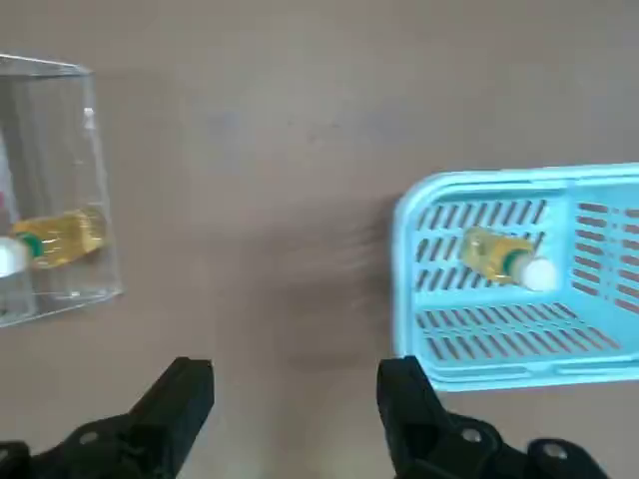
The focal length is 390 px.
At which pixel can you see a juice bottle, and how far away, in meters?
(508, 261), 0.447 meters

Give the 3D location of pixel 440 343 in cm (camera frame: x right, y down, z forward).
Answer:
(14.7, 12.5, 47.8)

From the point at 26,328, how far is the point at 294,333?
40.1 cm

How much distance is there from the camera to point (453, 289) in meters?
0.584

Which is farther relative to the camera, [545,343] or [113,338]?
[113,338]

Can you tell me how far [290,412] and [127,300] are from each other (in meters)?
0.306

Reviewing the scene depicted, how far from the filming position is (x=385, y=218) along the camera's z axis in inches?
22.02

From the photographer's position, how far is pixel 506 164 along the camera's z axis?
0.550 metres

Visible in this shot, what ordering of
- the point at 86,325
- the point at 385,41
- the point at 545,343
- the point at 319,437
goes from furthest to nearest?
the point at 319,437, the point at 86,325, the point at 385,41, the point at 545,343

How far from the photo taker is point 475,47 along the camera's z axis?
0.516m

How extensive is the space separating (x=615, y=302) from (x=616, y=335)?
4.6cm

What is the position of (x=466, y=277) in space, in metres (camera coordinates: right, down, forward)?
(0.217, 0.052, 0.580)

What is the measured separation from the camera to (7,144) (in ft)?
1.692

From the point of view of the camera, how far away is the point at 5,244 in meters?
0.391

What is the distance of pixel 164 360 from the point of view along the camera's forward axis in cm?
59.2

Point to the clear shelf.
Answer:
(75, 184)

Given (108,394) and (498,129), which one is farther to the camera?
(108,394)

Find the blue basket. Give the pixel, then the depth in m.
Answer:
(519, 374), 0.419 m

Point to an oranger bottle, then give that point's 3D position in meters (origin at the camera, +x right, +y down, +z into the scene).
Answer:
(63, 240), at (-0.314, -0.003, 0.463)

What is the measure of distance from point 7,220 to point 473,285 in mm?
629

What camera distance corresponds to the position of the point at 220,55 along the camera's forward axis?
0.507 m
